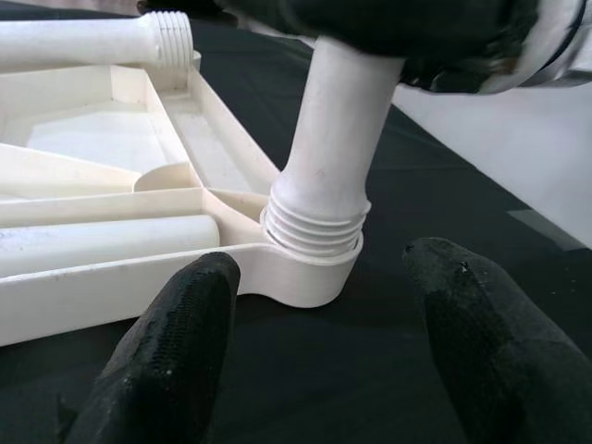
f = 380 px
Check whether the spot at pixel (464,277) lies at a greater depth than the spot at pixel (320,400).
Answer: No
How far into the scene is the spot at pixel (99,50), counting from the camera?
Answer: Approximately 331 millimetres
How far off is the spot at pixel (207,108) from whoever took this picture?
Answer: Approximately 361 millimetres
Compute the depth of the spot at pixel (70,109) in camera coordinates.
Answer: Approximately 324 millimetres
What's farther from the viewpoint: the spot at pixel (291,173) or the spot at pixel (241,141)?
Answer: The spot at pixel (241,141)
